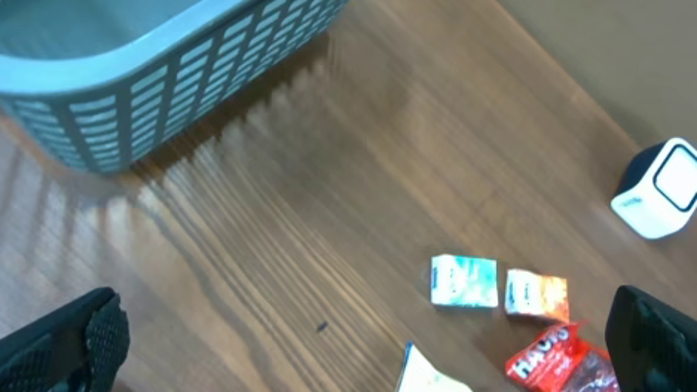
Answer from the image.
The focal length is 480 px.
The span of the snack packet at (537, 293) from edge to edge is 4.6 cm.
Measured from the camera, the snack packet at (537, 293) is 56.1 cm away.
